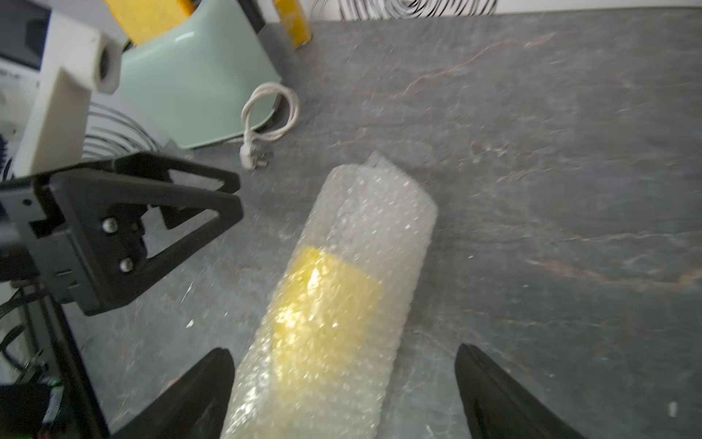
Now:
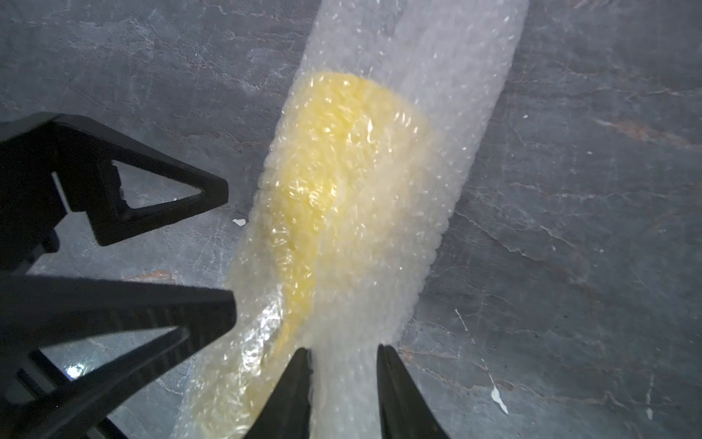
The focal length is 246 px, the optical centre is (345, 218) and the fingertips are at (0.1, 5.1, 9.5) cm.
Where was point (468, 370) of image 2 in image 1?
out of view
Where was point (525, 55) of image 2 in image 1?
[464, 213]
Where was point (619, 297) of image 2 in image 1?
[579, 426]
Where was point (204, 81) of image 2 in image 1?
[257, 233]
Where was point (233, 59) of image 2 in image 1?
[276, 218]
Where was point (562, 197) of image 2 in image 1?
[509, 322]
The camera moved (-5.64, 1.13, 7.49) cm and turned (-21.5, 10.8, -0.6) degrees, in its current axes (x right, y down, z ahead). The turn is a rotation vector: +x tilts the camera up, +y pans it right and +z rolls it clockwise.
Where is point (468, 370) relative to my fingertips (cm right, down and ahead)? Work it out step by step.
Match in image 1: out of view, so can't triangulate
Estimated depth ≈ 17.0 cm
Right of the camera ≈ 8.5 cm
Down from the camera ≈ 9.8 cm
From the fingertips = (right, down, depth) − fingertips = (8.5, 9.8, 17.0) − (0.1, 5.1, 9.5) = (8.4, 4.7, 7.5) cm
Is that point where the fingertips would close? no
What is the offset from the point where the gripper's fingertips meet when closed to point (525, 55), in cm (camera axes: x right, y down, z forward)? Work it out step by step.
Match in image 1: (464, 213)
Lens distortion: small
Without the rotation = (464, 213) rotated by (21.5, -10.8, 0.6) degrees = (418, 120)
Parallax in x = 418 − 525 = -107 px
Pixels from centre = 418 − 345 = 73 px
Depth = (focal length × move right − pixels from centre × move ahead) / parallax = (246 × (-5.64) − 73 × 7.49) / (-107) = (-1387.44 − 546.77) / (-107) = -1934.21 / (-107) = 18.1 cm
Right of the camera ≈ 13.3 cm
Down from the camera ≈ -11.3 cm
From the fingertips = (right, down, depth) − fingertips = (13.3, -11.3, 18.1) − (0.1, 5.1, 9.5) = (13.2, -16.4, 8.6) cm
Is that point where the fingertips would close? no
